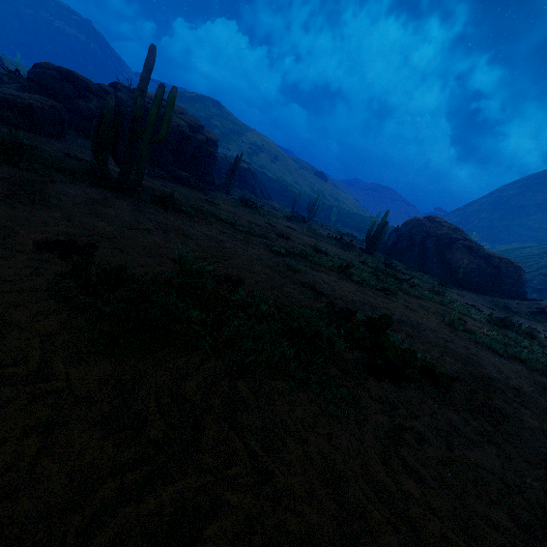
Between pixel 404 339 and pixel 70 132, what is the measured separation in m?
18.6

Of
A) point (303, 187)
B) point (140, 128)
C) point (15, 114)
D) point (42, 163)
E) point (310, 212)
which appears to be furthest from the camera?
point (303, 187)

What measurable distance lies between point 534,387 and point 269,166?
7201 cm

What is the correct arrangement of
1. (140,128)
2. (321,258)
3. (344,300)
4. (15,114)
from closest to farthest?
(344,300) < (140,128) < (321,258) < (15,114)

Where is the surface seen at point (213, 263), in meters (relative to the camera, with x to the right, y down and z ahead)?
(-1.05, -0.18, 5.32)

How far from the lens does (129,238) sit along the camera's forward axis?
16.2 feet

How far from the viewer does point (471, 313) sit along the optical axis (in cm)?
1227

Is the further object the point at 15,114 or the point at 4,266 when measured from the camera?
the point at 15,114

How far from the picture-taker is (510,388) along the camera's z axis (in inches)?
208

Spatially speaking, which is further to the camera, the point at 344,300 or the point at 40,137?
the point at 40,137

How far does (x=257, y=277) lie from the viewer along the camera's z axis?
18.3 ft

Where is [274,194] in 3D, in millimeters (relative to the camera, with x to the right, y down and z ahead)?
(199, -16207, 63786)

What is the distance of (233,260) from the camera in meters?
6.12

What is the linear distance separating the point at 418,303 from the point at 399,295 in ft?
2.00

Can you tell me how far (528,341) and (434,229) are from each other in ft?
60.5

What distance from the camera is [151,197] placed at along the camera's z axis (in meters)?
9.57

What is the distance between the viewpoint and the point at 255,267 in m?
6.21

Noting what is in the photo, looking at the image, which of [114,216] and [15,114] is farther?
[15,114]

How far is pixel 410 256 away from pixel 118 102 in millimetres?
24659

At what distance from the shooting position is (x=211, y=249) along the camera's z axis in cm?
618

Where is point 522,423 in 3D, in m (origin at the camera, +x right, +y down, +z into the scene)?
(3.07, 1.86, 3.95)

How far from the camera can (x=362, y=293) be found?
317 inches

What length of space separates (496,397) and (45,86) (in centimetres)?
2407
